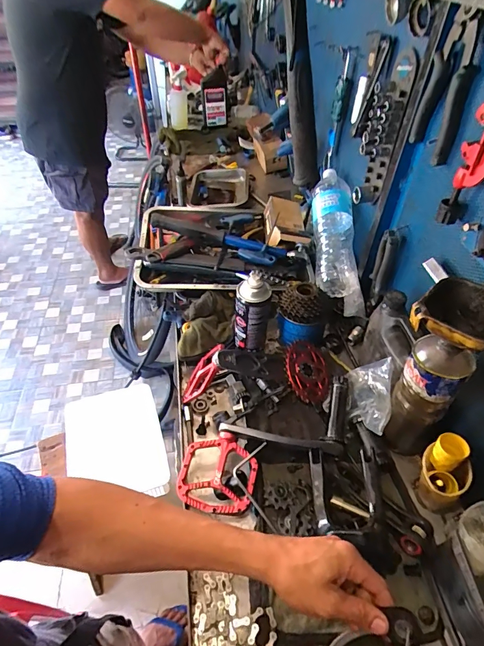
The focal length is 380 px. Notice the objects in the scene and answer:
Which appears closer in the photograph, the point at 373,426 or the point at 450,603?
the point at 450,603

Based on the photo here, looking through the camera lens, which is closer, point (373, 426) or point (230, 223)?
point (373, 426)

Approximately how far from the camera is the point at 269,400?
687mm

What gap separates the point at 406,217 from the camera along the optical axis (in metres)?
0.672

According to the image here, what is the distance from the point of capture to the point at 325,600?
35.7 centimetres

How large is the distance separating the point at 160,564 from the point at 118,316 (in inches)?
73.11

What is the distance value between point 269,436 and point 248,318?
0.217 meters

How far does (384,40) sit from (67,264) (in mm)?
2240

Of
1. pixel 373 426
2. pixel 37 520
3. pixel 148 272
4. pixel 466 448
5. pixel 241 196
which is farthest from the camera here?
pixel 241 196

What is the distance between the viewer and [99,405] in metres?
1.187

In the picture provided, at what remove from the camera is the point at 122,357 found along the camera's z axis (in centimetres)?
186.4

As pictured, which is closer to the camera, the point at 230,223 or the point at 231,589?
the point at 231,589

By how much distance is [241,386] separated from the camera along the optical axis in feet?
2.270

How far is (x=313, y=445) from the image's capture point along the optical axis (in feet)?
1.942

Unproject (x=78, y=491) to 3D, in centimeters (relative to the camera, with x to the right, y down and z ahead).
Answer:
(-16.5, 17.0, 38.0)

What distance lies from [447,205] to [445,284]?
130mm

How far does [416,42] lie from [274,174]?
32.71 inches

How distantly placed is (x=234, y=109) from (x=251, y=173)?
2.405ft

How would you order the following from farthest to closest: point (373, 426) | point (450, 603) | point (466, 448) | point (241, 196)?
point (241, 196)
point (373, 426)
point (466, 448)
point (450, 603)

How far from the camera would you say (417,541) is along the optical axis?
50.8 cm

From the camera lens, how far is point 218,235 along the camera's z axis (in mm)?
869

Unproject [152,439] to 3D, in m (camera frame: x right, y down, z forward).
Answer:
(-0.303, 0.393, 1.273)

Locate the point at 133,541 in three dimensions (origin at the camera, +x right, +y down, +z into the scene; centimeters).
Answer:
(-10.8, 21.7, 37.4)
